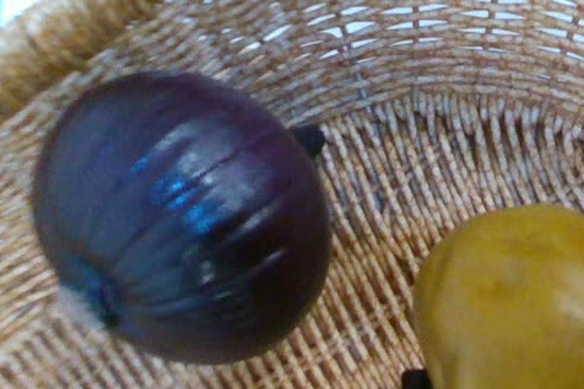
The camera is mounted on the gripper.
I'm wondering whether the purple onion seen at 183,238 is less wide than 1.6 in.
No
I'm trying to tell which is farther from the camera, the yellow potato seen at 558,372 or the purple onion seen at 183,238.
The purple onion
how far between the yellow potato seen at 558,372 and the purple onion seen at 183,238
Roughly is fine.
9 cm
